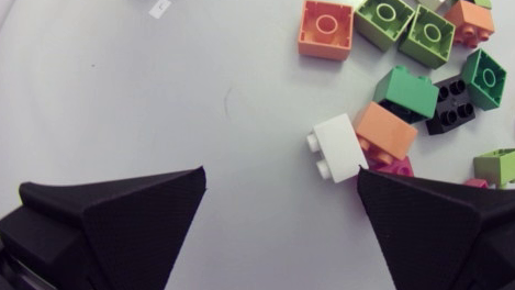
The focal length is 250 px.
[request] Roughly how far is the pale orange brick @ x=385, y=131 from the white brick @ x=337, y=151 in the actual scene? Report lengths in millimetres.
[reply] 28 millimetres
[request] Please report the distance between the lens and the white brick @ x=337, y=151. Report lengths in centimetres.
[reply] 12.2 centimetres
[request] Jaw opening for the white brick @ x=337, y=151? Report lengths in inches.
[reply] 0.8 inches
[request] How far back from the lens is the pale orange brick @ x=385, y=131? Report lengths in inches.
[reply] 4.8 inches
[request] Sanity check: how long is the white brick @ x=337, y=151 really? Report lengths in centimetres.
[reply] 3.2 centimetres
